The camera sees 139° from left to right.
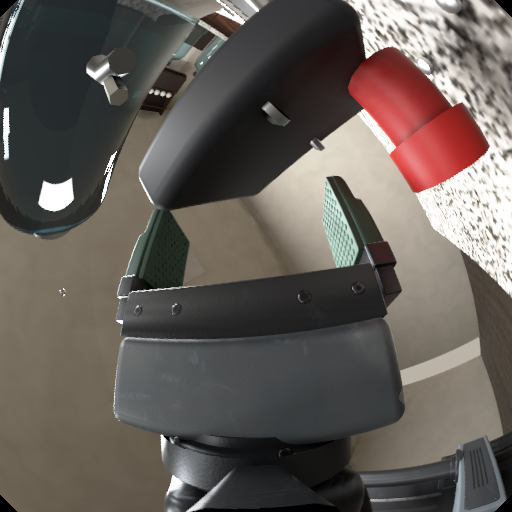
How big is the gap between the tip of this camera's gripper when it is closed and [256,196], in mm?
3912

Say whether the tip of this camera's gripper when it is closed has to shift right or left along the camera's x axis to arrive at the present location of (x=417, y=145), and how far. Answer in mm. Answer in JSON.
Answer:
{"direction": "right", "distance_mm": 59}

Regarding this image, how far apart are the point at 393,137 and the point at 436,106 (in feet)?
0.08

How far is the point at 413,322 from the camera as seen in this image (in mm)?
3016

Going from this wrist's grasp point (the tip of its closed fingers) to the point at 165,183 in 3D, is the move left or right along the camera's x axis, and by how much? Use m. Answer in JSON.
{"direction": "left", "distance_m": 0.030}

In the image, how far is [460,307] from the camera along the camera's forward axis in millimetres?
2440

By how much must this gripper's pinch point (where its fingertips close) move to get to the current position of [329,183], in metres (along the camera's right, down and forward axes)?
(0.044, -0.011, -0.025)

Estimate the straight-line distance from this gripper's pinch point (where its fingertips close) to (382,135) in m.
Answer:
0.35

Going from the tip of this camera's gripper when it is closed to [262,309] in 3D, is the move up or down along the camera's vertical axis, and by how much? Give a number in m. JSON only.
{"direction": "down", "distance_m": 0.044}

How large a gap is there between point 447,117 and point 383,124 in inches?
1.12

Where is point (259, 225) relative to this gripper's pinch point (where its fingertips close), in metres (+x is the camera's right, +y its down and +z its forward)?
(0.072, -0.563, 3.922)

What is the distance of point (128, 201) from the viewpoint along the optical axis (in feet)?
7.34

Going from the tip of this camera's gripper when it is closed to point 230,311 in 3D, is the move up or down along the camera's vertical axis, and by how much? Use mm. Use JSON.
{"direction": "down", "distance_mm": 45}

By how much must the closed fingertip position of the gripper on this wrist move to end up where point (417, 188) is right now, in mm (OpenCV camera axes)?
(67, 1, -67)

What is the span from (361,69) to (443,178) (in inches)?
1.96

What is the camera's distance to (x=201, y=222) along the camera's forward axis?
3004 millimetres

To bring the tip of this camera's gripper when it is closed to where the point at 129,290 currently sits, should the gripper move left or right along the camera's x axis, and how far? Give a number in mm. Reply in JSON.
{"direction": "left", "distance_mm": 53}

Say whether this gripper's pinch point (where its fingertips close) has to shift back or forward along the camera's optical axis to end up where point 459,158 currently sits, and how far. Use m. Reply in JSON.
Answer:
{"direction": "back", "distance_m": 0.089}

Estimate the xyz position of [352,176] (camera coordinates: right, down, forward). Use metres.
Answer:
(1.521, -1.253, 2.924)

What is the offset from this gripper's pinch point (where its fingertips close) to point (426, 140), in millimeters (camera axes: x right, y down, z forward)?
(61, -11, -83)
